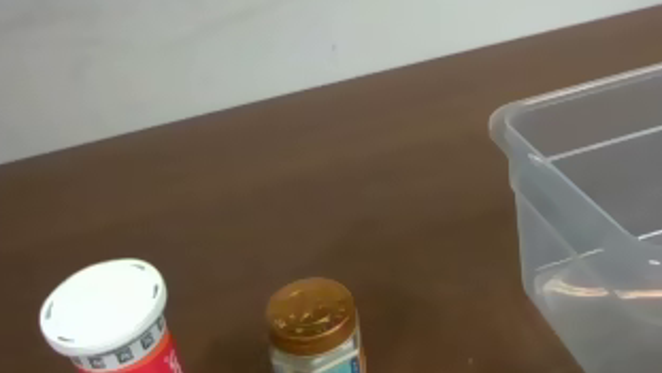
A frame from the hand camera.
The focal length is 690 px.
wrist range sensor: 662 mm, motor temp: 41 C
> Distance from camera to the surface at column 343, row 252 minus distance to the surface at column 624, row 278: what is it (millimetres)? Reply in plain English.
The distance from the camera to the surface at column 343, row 252 minus the distance to the surface at column 624, row 278 comes out to 176 mm.
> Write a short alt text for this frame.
Two lidded containers and a clear plastic bin on a brown tabletop.
> Say the depth of the surface at column 1, row 135. (Unit: millimetres) Reply in plain English.
Along the camera's viewing axis, the surface at column 1, row 135 is 590 mm out.
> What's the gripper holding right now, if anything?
Nothing that's visible in the frame
> What depth would a depth sensor at the camera report for the small amber jar at pixel column 316, row 348 (millimetres)? Reply in plain English.
From the lens, the small amber jar at pixel column 316, row 348 is about 287 mm away.
> Estimate the distance between the camera and the white cap at pixel column 105, row 305. (Unit: millimetres) Reply in plain English.
The z-distance from the camera to the white cap at pixel column 105, row 305 is 177 mm.
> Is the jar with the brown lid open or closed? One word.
Closed
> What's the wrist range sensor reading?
662 mm
